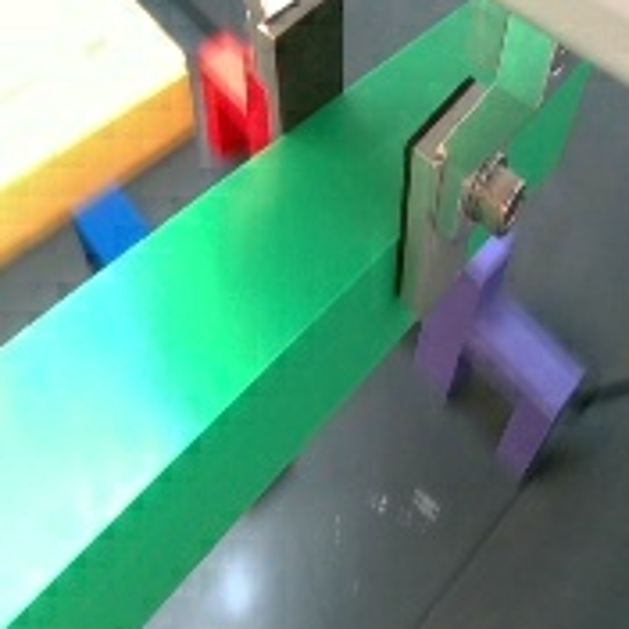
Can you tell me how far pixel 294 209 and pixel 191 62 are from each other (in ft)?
1.534

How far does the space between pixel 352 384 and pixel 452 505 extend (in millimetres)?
229

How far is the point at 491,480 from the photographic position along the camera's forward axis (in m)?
0.361

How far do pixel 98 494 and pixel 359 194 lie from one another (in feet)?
0.261

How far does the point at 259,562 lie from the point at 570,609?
17.4 centimetres

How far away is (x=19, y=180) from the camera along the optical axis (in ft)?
1.357

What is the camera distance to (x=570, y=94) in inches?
7.61

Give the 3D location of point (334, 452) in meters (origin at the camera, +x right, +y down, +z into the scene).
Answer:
(0.013, 0.069, 0.369)

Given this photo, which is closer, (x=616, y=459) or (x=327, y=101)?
(x=327, y=101)

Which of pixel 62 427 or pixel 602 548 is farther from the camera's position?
pixel 602 548

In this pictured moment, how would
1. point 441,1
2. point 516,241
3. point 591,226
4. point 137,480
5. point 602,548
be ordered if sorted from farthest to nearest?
point 441,1
point 516,241
point 591,226
point 602,548
point 137,480

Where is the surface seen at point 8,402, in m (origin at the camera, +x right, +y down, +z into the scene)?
(-0.057, 0.012, 0.105)

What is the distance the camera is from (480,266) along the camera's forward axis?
0.314 metres

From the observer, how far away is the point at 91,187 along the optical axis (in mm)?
460

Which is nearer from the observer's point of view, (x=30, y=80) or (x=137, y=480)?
(x=137, y=480)

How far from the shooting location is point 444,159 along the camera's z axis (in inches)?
4.37

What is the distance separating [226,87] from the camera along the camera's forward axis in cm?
43.3

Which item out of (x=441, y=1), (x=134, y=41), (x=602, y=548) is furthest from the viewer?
(x=134, y=41)

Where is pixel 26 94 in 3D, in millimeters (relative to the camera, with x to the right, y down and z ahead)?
(-225, -129, 446)

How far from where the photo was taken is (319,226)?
0.437 ft

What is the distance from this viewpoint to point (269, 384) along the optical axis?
116mm

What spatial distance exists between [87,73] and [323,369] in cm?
40.6

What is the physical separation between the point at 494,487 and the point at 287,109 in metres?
0.275
